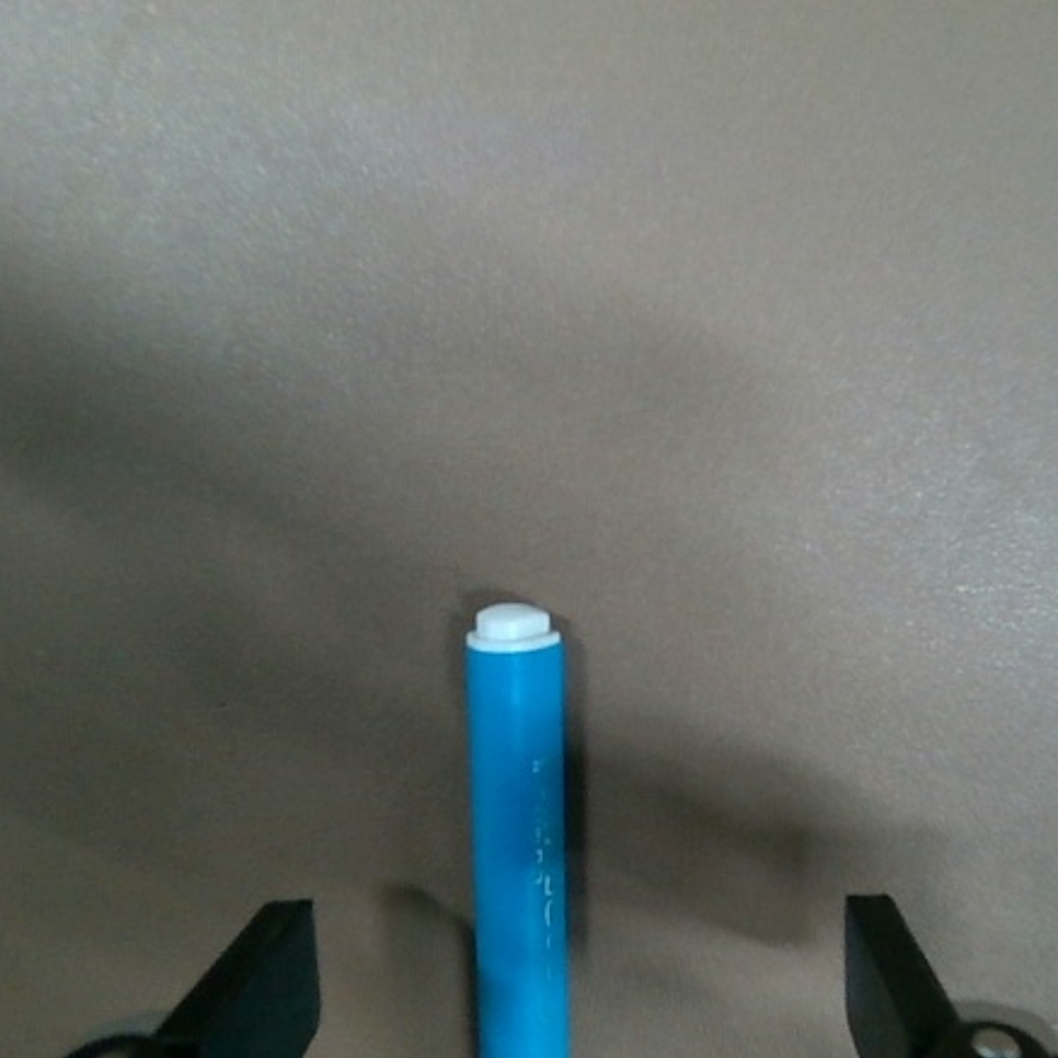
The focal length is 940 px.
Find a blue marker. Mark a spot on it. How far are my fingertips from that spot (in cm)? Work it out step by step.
Where the fingertips would meet: at (581, 918), depth ≈ 16.4 cm
Blue marker: at (521, 867), depth ≈ 14.1 cm
Ahead = object depth − fingertip depth = 14.1 − 16.4 = -2.3 cm
Right of the fingertips ≈ -0.7 cm
Down from the fingertips ≈ -1.6 cm
Total distance = √(ahead² + right² + down²) = √((-2.3)² + (-0.7)² + (-1.6)²) = 2.9 cm
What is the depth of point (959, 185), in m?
0.14
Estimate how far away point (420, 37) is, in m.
0.14
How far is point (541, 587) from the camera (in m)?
0.15
